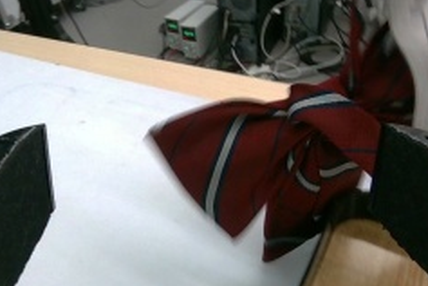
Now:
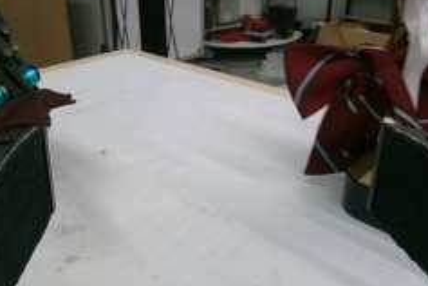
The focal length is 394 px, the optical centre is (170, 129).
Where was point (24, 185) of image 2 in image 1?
on the gripper
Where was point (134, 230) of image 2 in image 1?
out of view
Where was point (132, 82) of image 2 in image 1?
out of view
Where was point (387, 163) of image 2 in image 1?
on the gripper
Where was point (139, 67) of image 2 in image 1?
out of view
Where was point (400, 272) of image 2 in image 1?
out of view
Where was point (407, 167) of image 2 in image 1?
on the gripper
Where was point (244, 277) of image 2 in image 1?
out of view
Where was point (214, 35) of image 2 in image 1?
out of view
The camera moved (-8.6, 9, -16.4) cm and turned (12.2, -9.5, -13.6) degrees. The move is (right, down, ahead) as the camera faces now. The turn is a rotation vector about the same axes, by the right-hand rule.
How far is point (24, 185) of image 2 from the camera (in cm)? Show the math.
Same point in image 1: it moves with the camera, so can't triangulate
Depth by eye ≈ 8.0 cm
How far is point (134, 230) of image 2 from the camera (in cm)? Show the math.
Same point in image 1: out of view, so can't triangulate
Depth by eye ≈ 28.0 cm
